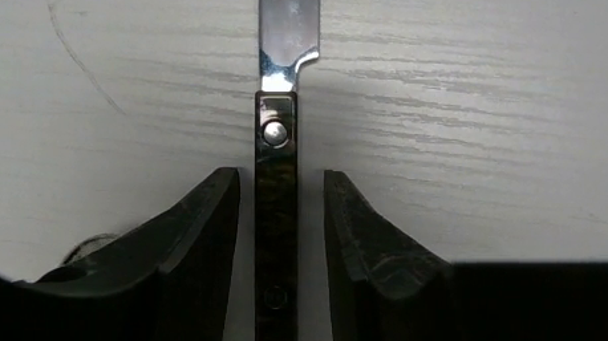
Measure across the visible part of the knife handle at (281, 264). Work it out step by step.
True size ~ 1.2 cm
Opposite edges: (255, 264), (296, 264)
Apparent size = 296 - 255 = 41 px
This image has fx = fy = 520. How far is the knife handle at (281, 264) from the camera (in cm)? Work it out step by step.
Depth = focal length * true size / apparent size = 520 * 1.2 / 41 = 15.2 cm
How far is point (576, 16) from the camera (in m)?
0.15
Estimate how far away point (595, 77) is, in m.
0.15
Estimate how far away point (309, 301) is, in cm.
15.2
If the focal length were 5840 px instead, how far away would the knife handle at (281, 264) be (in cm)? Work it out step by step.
Depth = focal length * true size / apparent size = 5840 * 1.2 / 41 = 170.9 cm
